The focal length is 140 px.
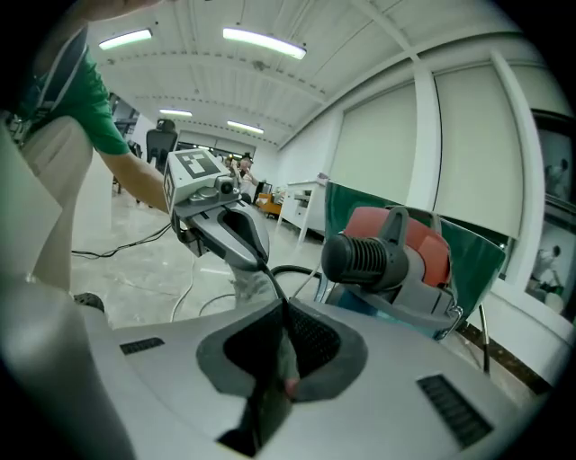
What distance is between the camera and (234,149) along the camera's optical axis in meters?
4.697

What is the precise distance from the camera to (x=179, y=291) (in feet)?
1.360

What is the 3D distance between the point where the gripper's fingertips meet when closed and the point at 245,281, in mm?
69

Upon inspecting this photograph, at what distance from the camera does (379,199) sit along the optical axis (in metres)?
0.563

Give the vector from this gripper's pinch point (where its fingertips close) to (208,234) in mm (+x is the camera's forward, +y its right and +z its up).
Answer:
(43, -88, 55)

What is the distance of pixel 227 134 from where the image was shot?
4.402 m

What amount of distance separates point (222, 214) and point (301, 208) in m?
1.631

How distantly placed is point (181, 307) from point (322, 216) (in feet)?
5.414

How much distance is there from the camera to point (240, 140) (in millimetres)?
4626

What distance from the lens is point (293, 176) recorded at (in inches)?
137.01

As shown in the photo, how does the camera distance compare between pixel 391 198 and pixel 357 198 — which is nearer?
pixel 357 198

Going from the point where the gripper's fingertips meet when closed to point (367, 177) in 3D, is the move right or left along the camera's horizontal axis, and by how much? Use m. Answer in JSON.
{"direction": "right", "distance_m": 1.048}

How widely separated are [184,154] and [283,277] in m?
0.719

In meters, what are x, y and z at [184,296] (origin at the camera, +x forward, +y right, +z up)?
(0.403, -0.381, -0.223)

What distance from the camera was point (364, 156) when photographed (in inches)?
63.44

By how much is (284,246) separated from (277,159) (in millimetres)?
5053

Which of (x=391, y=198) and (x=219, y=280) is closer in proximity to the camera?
(x=219, y=280)

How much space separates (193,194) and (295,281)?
69.3 centimetres

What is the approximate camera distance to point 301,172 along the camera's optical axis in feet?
10.017

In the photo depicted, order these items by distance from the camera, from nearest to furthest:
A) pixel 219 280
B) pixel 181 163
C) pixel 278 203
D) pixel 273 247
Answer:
1. pixel 181 163
2. pixel 219 280
3. pixel 273 247
4. pixel 278 203

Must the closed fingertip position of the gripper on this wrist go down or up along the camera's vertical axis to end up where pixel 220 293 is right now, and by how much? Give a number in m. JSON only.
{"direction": "down", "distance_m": 0.181}

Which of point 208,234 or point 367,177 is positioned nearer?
point 208,234

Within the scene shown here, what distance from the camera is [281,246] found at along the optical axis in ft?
4.210

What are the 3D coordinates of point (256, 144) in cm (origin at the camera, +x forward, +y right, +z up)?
(481.6, -128.5, 369.1)

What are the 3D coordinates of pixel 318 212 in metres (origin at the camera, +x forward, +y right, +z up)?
(1.669, 0.380, 0.287)

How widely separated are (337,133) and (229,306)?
298.7 centimetres

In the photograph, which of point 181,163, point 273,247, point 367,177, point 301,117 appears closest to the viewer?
point 181,163
